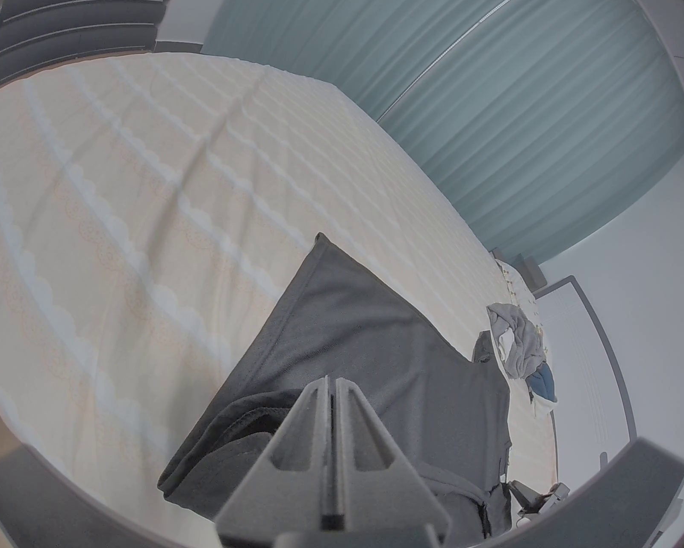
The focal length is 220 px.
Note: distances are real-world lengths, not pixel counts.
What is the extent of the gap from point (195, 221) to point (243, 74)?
50.6 cm

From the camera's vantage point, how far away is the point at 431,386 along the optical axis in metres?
0.283

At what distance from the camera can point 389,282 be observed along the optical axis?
1.116 feet

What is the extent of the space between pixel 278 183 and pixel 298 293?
167mm

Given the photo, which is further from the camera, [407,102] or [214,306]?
[407,102]

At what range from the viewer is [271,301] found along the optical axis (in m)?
0.200

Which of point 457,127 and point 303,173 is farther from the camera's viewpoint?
point 457,127

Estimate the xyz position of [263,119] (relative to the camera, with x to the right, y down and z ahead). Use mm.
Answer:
(-144, -289, 348)

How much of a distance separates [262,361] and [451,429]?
0.959 feet

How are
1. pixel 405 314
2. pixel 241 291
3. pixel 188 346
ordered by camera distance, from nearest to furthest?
pixel 188 346 < pixel 241 291 < pixel 405 314

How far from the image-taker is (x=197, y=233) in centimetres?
17.9

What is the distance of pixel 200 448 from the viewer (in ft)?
0.334

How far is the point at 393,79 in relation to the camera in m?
1.078

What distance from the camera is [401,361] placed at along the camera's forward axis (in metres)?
0.266

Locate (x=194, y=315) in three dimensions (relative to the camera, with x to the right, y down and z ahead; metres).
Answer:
(-0.112, 0.032, 0.149)

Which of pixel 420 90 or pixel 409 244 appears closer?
pixel 409 244

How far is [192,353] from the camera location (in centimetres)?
13.6

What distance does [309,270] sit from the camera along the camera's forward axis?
238mm

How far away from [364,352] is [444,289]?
1.063 ft

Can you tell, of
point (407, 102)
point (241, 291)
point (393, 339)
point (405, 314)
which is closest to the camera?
point (241, 291)

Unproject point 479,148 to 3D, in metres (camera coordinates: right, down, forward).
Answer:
(0.888, -0.794, 1.186)

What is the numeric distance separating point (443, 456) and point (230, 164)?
1.543ft

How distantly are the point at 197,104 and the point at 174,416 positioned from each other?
1.331 ft
